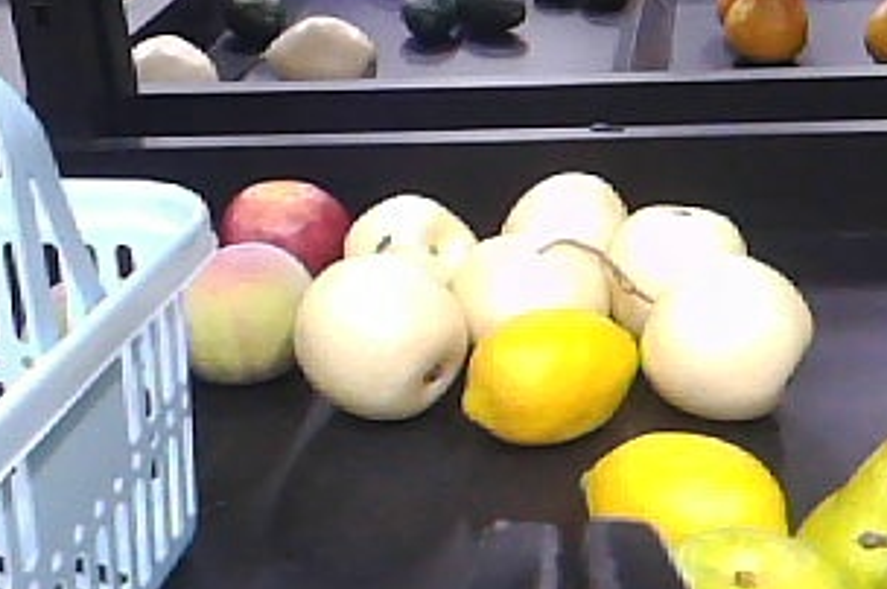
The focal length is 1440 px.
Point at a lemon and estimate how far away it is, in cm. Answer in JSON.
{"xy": [549, 374], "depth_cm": 67.5}
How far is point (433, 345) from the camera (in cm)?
70.9
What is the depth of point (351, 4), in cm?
157.2
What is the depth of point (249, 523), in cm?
65.2
